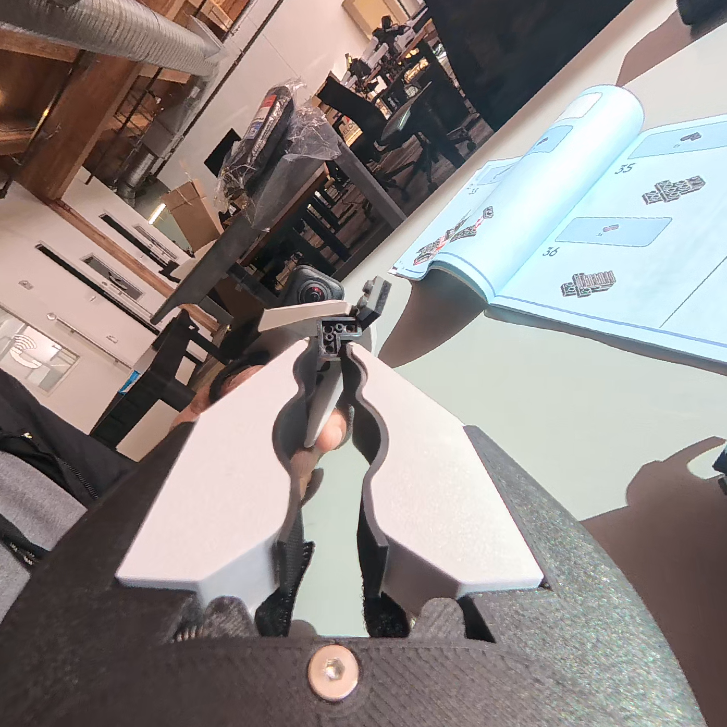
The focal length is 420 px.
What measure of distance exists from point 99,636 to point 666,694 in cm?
7.4

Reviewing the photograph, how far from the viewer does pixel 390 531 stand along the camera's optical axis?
0.233 feet

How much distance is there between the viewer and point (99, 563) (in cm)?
6.1

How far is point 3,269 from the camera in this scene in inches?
156.25

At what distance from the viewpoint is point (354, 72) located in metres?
4.189

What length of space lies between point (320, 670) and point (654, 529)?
0.397 ft

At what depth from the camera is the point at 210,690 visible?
0.149 ft

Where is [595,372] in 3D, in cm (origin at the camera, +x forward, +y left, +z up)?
(17.9, -9.4, -0.5)

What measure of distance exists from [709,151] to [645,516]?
18.1cm

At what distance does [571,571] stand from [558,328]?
0.531ft

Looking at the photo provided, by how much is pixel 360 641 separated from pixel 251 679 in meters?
0.014

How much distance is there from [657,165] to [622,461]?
0.169m

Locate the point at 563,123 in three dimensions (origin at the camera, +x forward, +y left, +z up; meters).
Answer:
(0.258, -0.113, 0.136)

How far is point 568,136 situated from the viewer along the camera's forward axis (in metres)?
0.250

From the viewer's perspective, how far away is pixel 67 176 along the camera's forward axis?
480.9 cm

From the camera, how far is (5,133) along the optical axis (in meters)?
4.187

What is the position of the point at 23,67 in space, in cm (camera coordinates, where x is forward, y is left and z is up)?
(402.2, 334.1, 286.7)

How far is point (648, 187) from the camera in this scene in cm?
22.5
